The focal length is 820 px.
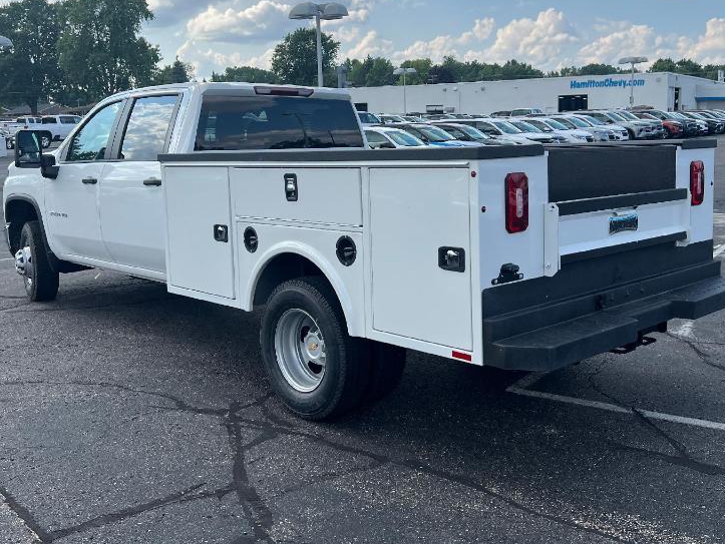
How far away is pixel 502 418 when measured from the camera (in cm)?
507

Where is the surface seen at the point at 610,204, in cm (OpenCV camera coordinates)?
(138, -37, 452)

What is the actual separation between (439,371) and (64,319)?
12.7ft

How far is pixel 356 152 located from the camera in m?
4.26

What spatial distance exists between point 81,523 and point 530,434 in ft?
8.07

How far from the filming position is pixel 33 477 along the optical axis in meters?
4.40

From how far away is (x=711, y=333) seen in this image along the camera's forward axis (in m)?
6.91

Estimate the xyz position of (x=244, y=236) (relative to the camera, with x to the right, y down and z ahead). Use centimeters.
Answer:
(-75, -22, 522)

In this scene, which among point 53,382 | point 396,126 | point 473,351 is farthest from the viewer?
point 396,126

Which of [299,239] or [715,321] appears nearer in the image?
[299,239]

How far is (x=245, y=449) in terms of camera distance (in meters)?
4.70

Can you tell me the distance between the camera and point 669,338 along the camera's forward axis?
266 inches

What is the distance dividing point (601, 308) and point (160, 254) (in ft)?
11.0

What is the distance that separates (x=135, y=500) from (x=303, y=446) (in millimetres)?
986

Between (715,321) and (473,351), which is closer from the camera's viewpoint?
(473,351)

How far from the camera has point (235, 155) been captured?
5156mm

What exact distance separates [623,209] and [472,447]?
1.59 metres

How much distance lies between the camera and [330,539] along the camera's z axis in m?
3.69

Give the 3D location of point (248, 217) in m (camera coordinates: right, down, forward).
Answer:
(-0.71, -0.34, 5.13)

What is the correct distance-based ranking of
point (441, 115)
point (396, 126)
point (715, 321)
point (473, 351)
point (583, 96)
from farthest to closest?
point (583, 96)
point (441, 115)
point (396, 126)
point (715, 321)
point (473, 351)

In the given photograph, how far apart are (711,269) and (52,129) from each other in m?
49.0

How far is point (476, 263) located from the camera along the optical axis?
3801mm

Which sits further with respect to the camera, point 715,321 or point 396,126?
point 396,126
